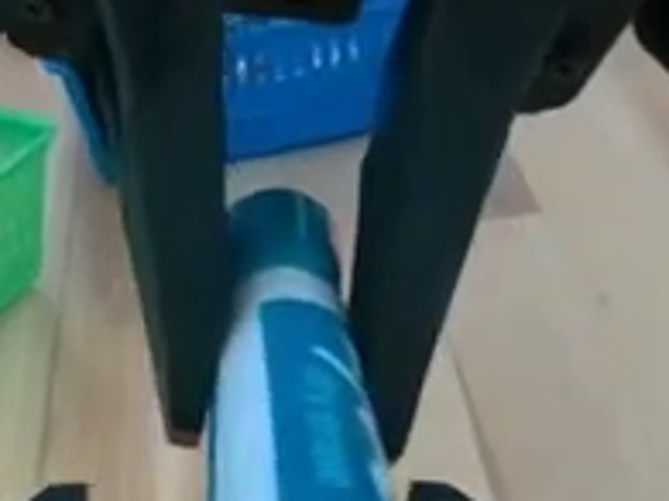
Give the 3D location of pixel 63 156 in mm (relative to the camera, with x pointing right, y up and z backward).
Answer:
(-112, 39, -450)

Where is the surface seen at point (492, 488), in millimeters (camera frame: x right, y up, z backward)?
(40, -62, -294)

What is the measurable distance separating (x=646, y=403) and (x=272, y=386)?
0.23 meters

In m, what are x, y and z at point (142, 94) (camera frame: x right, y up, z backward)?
(-0.022, 0.017, -0.123)

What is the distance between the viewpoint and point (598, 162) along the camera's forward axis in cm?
42.5

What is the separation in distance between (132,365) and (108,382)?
0.033 ft

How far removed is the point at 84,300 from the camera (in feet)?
1.21

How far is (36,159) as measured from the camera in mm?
346

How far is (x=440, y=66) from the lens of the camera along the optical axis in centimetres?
13.0

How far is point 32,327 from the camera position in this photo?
0.36 metres

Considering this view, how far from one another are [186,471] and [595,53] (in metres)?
0.18

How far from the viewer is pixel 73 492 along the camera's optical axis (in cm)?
10.0

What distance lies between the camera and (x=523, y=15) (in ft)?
0.44

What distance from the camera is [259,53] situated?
0.41 meters

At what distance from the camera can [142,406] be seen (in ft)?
1.06
